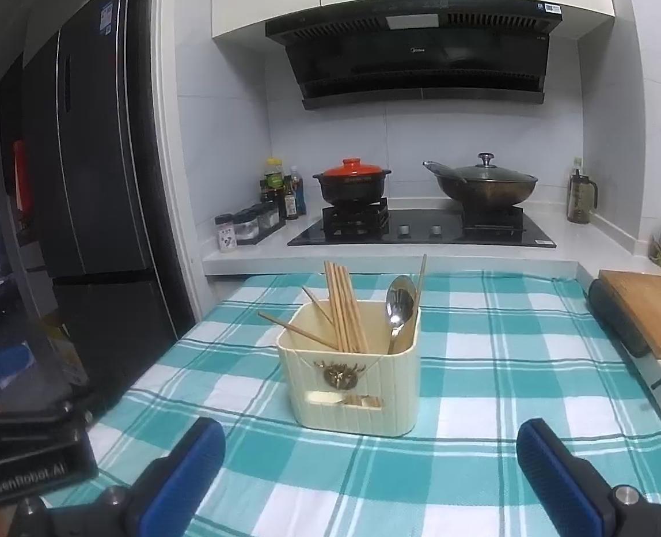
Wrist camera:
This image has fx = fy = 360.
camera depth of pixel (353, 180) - 1.05 m
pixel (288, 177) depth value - 1.34 m
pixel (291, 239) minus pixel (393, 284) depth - 0.60 m
